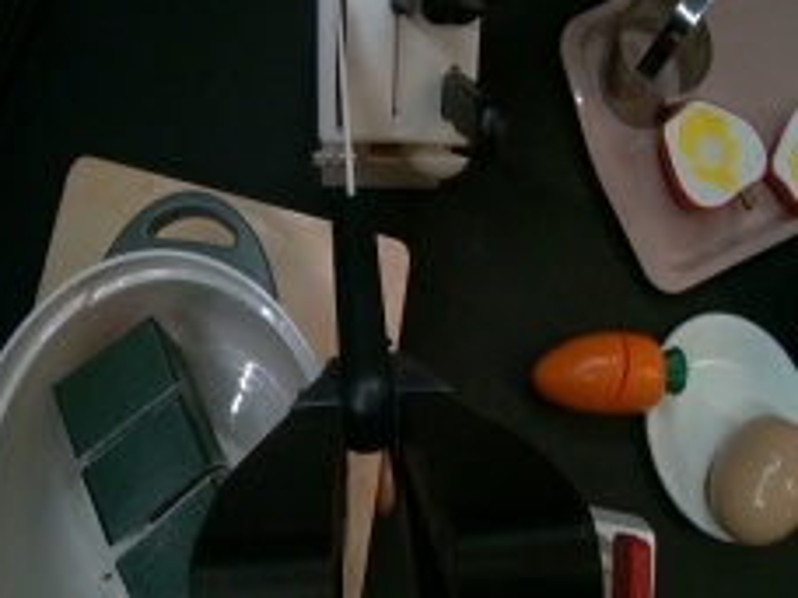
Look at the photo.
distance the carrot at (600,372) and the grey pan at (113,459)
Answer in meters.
around 0.240 meters
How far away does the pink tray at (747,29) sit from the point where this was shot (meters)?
around 0.348 meters
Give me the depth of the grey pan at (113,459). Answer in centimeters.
around 17.0 centimeters
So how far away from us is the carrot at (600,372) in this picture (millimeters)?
around 292 millimeters
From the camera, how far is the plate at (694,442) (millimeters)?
around 308 millimeters
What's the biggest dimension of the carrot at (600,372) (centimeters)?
around 7.9 centimeters
